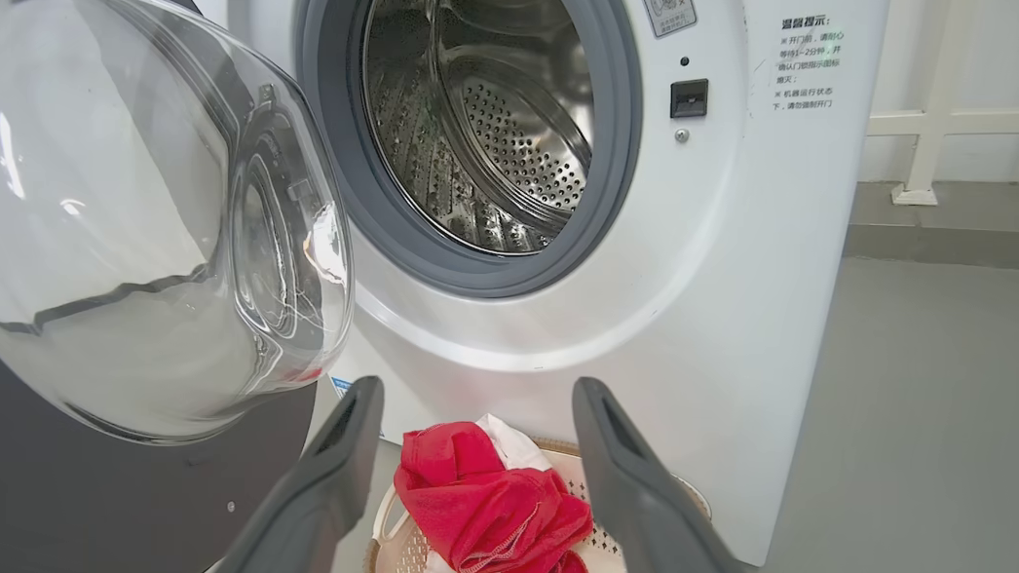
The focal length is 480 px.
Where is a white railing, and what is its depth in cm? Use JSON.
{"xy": [941, 120], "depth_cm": 80.3}
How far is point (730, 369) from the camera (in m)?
0.361
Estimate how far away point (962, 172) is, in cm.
92.7
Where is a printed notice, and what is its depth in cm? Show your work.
Position in the image: (807, 58)
Edge pixels: (802, 110), (812, 14)
Span in the image = √((812 - 802)² + (110 - 14)²) = 97 px
Real span ≈ 4.6 cm
Depth = focal length · real span / span in the image = 480 · 4.6 / 97 = 22.8 cm
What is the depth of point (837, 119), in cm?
24.8
